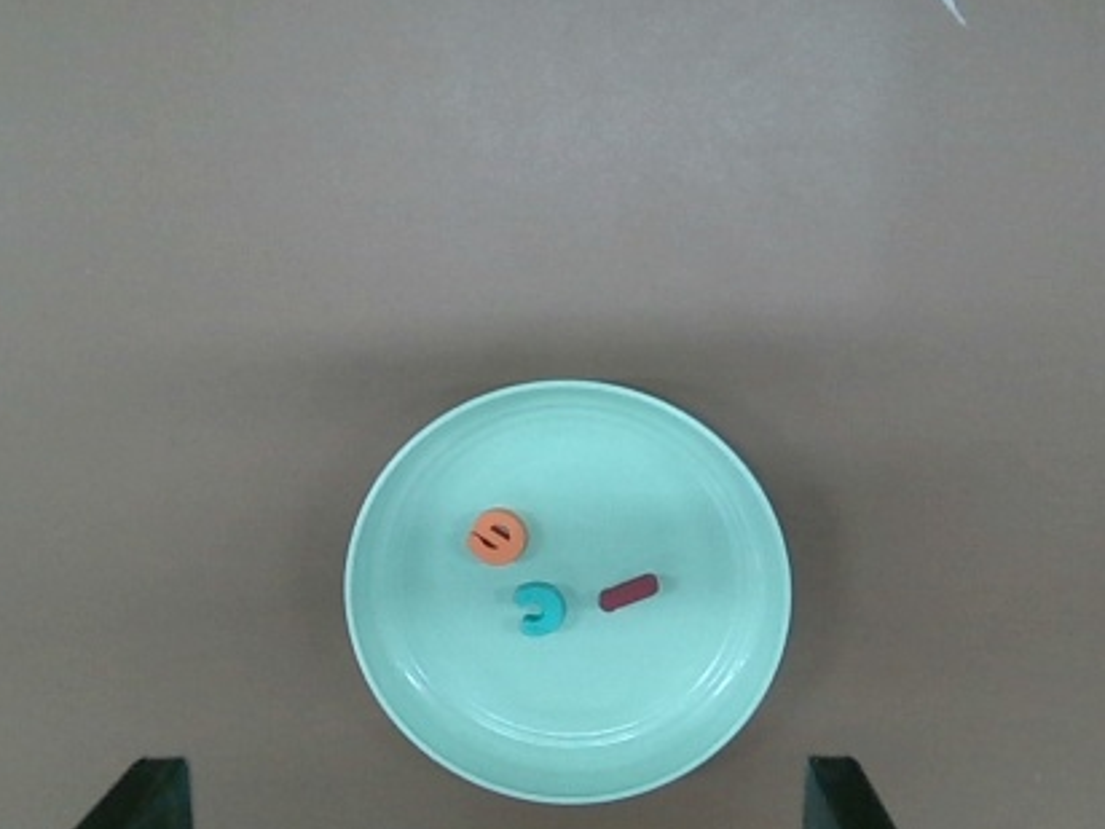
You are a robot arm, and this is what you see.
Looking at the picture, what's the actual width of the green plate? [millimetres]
The green plate: about 196 millimetres.
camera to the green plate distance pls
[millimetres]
Roughly 488 millimetres.
